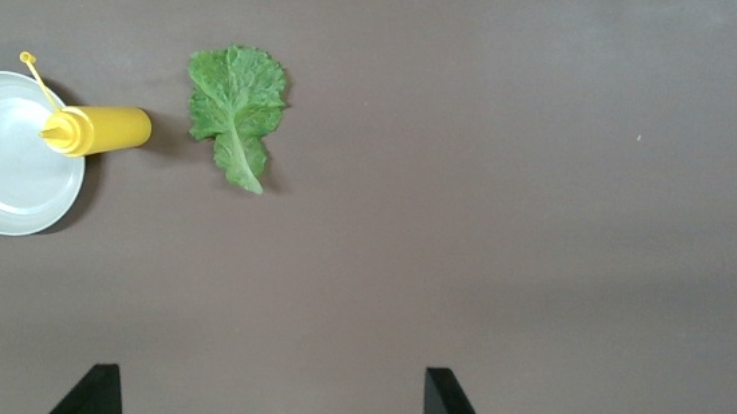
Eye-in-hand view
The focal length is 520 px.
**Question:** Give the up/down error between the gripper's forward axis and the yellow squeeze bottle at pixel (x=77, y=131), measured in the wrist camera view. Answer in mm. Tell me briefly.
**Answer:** Target offset 77 mm up.

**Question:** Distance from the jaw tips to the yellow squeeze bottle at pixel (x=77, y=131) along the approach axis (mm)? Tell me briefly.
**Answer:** Roughly 324 mm.

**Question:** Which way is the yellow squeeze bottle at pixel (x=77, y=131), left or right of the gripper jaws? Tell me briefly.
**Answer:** Left, judging by the image.

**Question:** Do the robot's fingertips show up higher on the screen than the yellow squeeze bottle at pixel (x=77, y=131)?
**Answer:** No.

